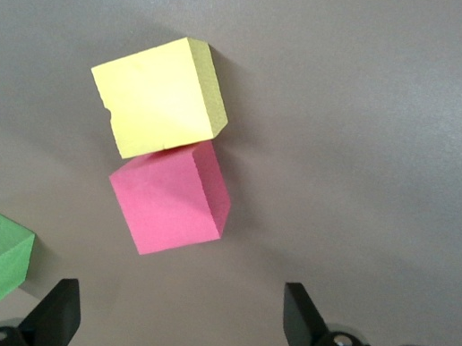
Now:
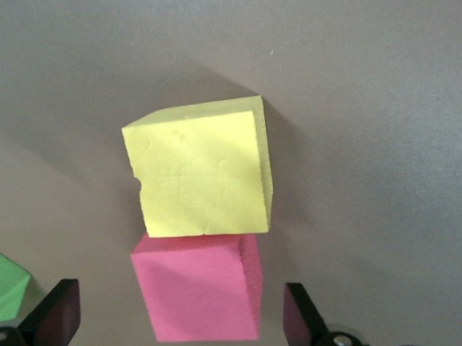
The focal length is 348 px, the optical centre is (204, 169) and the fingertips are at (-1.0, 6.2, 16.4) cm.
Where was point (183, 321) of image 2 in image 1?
[157, 230]
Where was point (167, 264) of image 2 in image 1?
[139, 179]
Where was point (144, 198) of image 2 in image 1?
[115, 125]
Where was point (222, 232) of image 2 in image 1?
[178, 144]
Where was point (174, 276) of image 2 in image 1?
[145, 190]
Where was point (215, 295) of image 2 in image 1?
[180, 202]
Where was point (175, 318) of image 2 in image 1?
[151, 228]
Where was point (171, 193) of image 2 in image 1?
[135, 117]
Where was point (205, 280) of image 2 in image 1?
[171, 189]
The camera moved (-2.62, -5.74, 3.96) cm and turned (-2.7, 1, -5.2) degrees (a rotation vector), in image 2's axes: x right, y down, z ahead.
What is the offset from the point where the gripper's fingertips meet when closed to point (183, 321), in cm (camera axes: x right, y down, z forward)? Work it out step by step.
Match in image 1: (157, 230)
Lens distortion: small
Corrected for the turn = (157, 230) rotated by (2.7, -1, 5.2) degrees = (147, 209)
Shift in y = 209 - 321 = -112 px
Pixels from centre = 209 - 169 = 40 px
Depth = (focal length * move down - pixels from centre * move ahead) / shift = (348 * (-5.74) - 40 * 3.96) / (-112) = (-1997.52 - 158.4) / (-112) = -2155.92 / (-112) = 19.2 cm
Right of the camera = (x - centre x) * depth / focal length = (183 - 204) * 19.2 / 348 = -1.2 cm
Down from the camera = (y - centre y) * depth / focal length = (321 - 169) * 19.2 / 348 = 8.4 cm
Offset = (right, down, depth) - fingertips = (-1.2, 8.4, 19.2) - (-1.0, 6.2, 16.4) = (-0.2, 2.2, 2.8) cm
If I closed now, would that point be between the fingertips? no
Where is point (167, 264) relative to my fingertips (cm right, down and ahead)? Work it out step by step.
Match in image 1: (139, 179)
Lens distortion: small
Corrected for the turn = (139, 179) rotated by (2.7, -1, 5.2) degrees = (133, 156)
Shift in y = 156 - 264 = -108 px
Pixels from centre = 156 - 169 = -13 px
Depth = (focal length * move down - pixels from centre * move ahead) / shift = (348 * (-5.74) - (-13) * 3.96) / (-108) = (-1997.52 - (-51.48)) / (-108) = -1946.04 / (-108) = 18.0 cm
Right of the camera = (x - centre x) * depth / focal length = (167 - 204) * 18.0 / 348 = -1.9 cm
Down from the camera = (y - centre y) * depth / focal length = (264 - 169) * 18.0 / 348 = 4.9 cm
Offset = (right, down, depth) - fingertips = (-1.9, 4.9, 18.0) - (-1.0, 6.2, 16.4) = (-0.9, -1.3, 1.6) cm
If I closed now, would that point be between the fingertips? no
